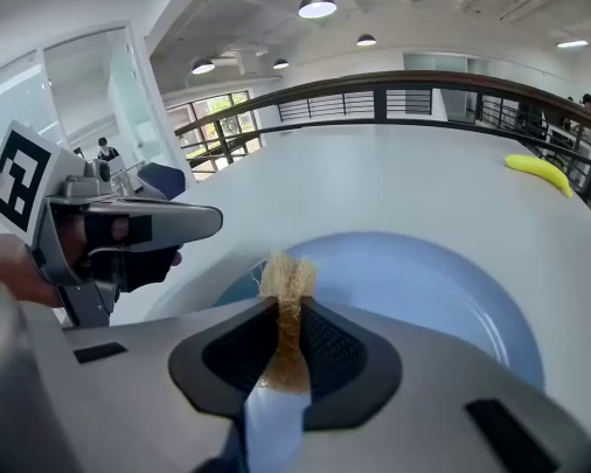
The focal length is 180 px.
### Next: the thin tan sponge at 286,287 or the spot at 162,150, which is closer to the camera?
The thin tan sponge at 286,287

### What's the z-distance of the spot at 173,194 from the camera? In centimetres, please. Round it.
109 cm

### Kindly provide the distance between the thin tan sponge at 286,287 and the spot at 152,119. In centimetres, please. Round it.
245 cm

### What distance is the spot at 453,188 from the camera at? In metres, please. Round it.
0.24 m

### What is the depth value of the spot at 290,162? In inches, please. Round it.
18 in

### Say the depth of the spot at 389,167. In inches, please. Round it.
13 in

